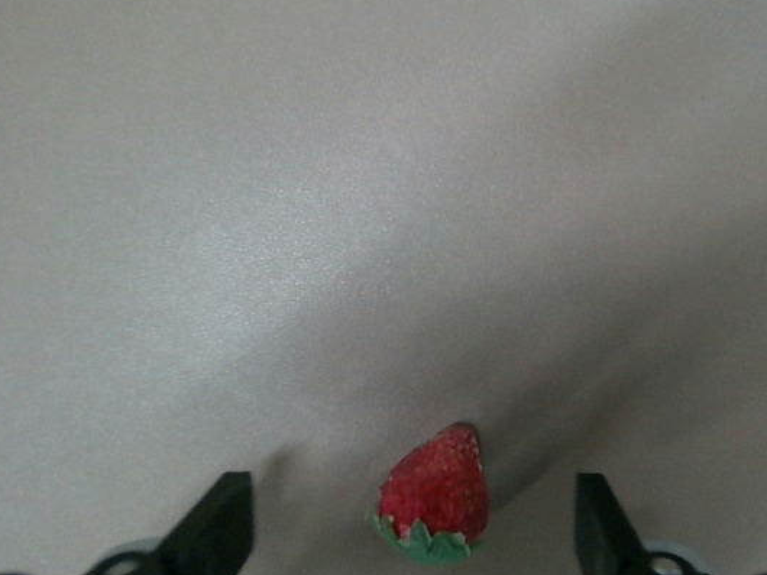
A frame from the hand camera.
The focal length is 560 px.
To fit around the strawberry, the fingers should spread 29 mm.
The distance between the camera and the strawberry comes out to 144 mm.
